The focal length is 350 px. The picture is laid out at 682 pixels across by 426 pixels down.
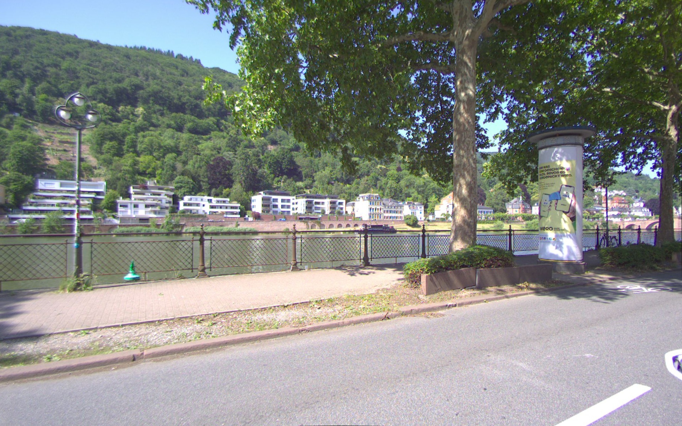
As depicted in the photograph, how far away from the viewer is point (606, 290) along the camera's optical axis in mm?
7844

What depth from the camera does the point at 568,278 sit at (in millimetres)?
9177

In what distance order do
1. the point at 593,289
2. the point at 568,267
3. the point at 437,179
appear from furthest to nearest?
1. the point at 437,179
2. the point at 568,267
3. the point at 593,289

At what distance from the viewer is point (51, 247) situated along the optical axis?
7.39 m

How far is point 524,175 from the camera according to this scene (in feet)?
63.4

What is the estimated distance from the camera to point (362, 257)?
1128 centimetres

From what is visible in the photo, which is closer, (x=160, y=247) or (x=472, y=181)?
(x=160, y=247)

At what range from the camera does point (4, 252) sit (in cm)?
694

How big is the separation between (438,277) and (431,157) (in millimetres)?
10473

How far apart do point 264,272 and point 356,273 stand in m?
2.43

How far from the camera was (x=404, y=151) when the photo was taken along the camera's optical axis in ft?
58.0

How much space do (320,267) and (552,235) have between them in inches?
286

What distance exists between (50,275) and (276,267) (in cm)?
501

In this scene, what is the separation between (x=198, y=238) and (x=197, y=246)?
206 millimetres

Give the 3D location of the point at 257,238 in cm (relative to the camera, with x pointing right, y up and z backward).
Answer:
(-235, -61, -957)

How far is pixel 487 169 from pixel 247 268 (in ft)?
59.3

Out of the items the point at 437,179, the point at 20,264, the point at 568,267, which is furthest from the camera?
the point at 437,179

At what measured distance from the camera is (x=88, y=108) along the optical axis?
7315 millimetres

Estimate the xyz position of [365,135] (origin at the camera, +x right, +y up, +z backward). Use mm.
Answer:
(532, 1904, -8627)

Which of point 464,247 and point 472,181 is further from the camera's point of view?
point 472,181

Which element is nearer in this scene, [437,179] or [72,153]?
[72,153]

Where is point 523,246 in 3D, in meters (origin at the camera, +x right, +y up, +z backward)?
(8.11, -1.32, -15.75)

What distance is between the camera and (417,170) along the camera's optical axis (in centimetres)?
1840
